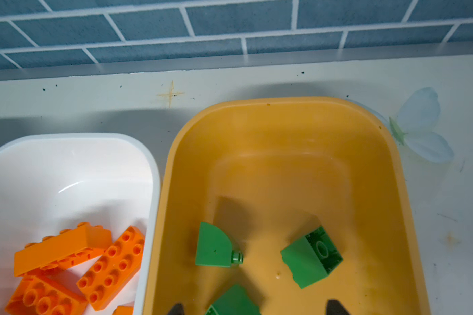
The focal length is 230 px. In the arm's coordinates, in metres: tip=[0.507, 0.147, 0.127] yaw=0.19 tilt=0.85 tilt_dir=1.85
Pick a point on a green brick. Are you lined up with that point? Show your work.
Green brick: at (311, 257)
Spot straight below the gripper: (263, 294)
Error right in the image ≈ 0.038 m
Error up in the image ≈ 0.025 m
Image right, in the arm's axes = (cos(yaw), sin(yaw)) = (cos(0.19), sin(0.19)) = (0.982, 0.189)
Image up, in the arm's axes = (-sin(yaw), cos(yaw)) = (-0.189, 0.982)
Move = error right · image right + error up · image up = 0.038 · (0.982, 0.189) + 0.025 · (-0.189, 0.982) = (0.033, 0.032) m
Target = tip + move = (0.507, 0.147) + (0.033, 0.032) = (0.540, 0.179) m
Distance to move = √(0.033² + 0.032²) = 0.046 m
Lined up (within 0.02 m)? 0.046 ≥ 0.02, so no
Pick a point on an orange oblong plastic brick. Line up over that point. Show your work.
Orange oblong plastic brick: at (113, 270)
Spot straight below the gripper: (263, 294)
Error right in the image ≈ -0.131 m
Error up in the image ≈ 0.019 m
Image right, in the arm's axes = (cos(yaw), sin(yaw)) = (cos(0.19), sin(0.19)) = (0.982, 0.189)
Image up, in the arm's axes = (-sin(yaw), cos(yaw)) = (-0.189, 0.982)
Move = error right · image right + error up · image up = -0.131 · (0.982, 0.189) + 0.019 · (-0.189, 0.982) = (-0.132, -0.006) m
Target = tip + move = (0.507, 0.147) + (-0.132, -0.006) = (0.375, 0.141) m
Distance to move = √((-0.132)² + (-0.006)²) = 0.132 m
Already lined up (within 0.02 m)? 0.132 ≥ 0.02, so no
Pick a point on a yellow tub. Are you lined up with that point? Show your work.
Yellow tub: at (277, 166)
Spot straight below the gripper: (263, 294)
Error right in the image ≈ 0.018 m
Error up in the image ≈ 0.108 m
Image right, in the arm's axes = (cos(yaw), sin(yaw)) = (cos(0.19), sin(0.19)) = (0.982, 0.189)
Image up, in the arm's axes = (-sin(yaw), cos(yaw)) = (-0.189, 0.982)
Move = error right · image right + error up · image up = 0.018 · (0.982, 0.189) + 0.108 · (-0.189, 0.982) = (-0.003, 0.109) m
Target = tip + move = (0.507, 0.147) + (-0.003, 0.109) = (0.504, 0.256) m
Distance to move = √((-0.003)² + 0.109²) = 0.109 m
Lined up (within 0.02 m)? 0.109 ≥ 0.02, so no
